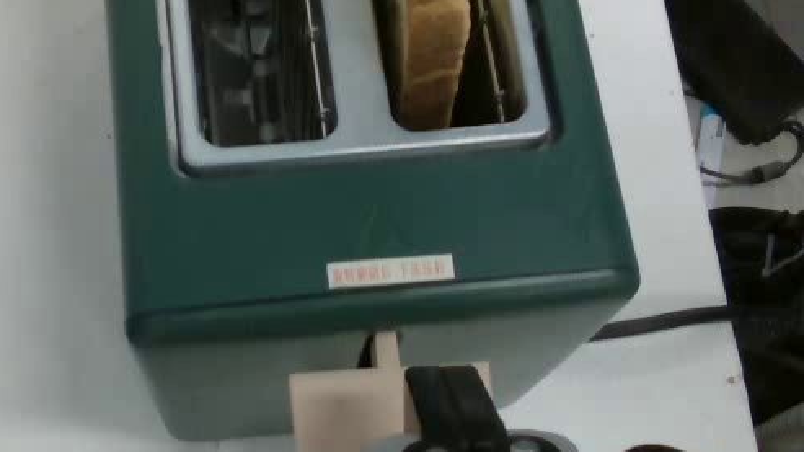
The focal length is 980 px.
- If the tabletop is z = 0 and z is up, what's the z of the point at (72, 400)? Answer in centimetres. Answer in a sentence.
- Its height is 0.0cm.
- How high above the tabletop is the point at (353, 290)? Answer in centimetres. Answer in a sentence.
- It's 16.0cm up.
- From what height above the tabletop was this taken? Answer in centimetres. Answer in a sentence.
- The camera is at 38.0cm.
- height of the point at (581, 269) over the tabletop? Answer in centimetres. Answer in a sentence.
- Its height is 16.1cm.
